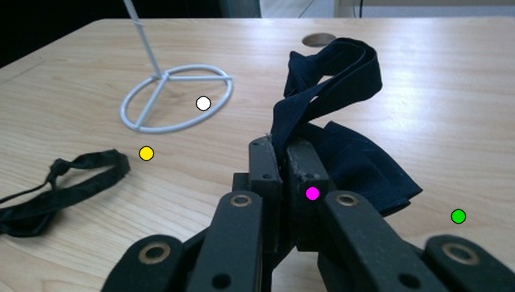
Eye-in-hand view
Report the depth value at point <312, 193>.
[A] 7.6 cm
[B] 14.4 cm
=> A
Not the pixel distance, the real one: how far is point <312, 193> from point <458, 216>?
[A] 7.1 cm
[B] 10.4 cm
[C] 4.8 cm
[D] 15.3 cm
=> D
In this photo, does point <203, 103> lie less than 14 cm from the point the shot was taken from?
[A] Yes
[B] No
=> B
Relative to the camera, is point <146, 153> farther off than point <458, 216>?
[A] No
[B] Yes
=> B
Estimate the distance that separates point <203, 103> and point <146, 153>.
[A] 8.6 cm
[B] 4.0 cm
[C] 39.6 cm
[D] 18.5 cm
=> A
